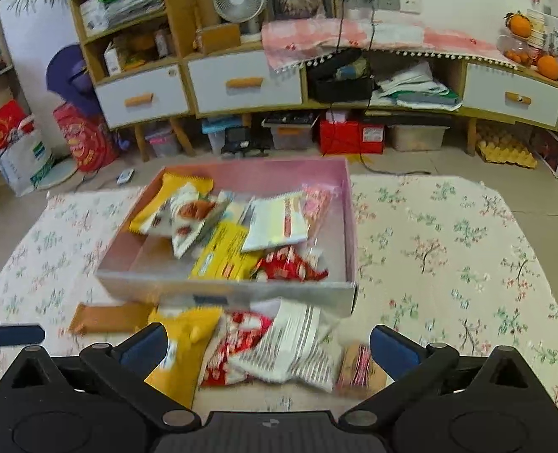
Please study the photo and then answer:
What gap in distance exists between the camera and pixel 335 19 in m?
0.897

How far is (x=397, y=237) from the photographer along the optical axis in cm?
33.0

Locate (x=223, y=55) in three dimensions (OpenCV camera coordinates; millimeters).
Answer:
(-174, -555, 888)

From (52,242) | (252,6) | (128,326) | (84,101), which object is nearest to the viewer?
(128,326)

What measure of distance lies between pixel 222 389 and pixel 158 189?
277 mm

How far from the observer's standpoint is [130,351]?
0.289 ft

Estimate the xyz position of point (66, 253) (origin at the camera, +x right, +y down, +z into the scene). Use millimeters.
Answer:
(-309, 33, 377)

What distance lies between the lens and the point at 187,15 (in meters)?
0.867

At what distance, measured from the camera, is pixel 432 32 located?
800 millimetres

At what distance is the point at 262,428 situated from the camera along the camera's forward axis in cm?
5.1

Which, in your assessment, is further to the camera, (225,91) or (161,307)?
(225,91)

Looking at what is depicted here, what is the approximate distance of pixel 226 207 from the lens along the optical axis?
12.77 inches

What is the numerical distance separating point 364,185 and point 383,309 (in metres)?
0.193

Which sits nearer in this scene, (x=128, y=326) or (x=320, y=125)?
(x=128, y=326)

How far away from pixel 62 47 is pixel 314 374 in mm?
1683

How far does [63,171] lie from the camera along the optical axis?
1346 mm

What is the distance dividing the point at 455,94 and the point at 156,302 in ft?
3.509

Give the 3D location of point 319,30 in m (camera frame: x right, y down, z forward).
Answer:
(0.130, -0.624, 0.842)

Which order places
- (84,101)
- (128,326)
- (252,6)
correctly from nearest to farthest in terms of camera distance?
(128,326) → (252,6) → (84,101)

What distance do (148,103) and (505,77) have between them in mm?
1264

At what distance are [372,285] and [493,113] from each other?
1.010 meters

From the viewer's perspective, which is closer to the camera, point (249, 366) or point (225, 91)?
point (249, 366)

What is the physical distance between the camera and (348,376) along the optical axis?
202mm
